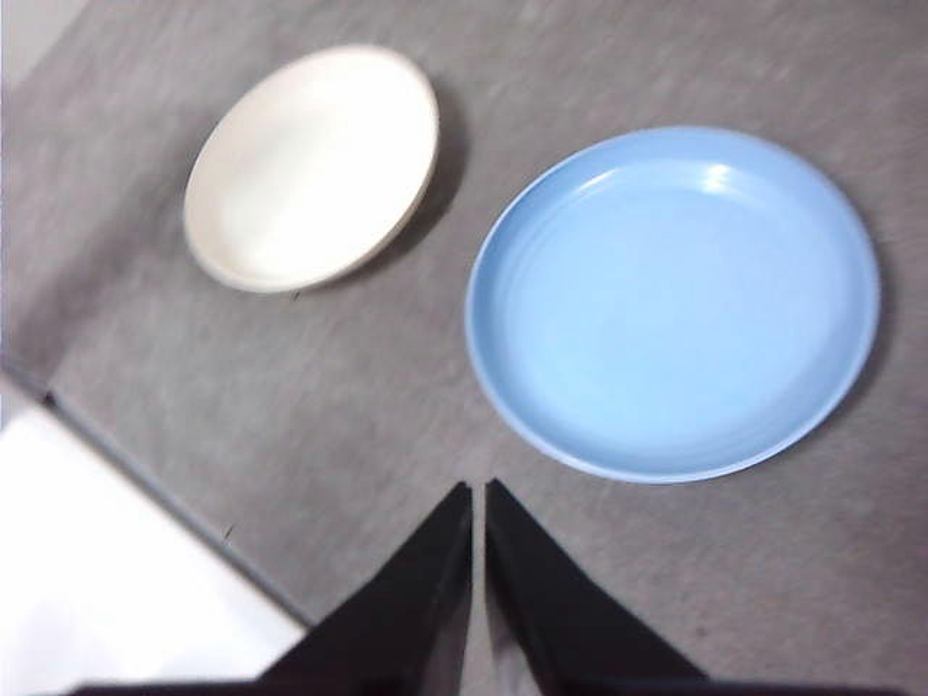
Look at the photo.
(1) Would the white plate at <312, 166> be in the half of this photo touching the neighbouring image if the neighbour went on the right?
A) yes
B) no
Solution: B
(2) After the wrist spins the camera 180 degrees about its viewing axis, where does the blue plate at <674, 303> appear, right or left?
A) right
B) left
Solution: B
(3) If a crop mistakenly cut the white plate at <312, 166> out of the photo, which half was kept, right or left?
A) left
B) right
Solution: B
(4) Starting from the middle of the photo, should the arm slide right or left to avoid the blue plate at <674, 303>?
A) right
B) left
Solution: B
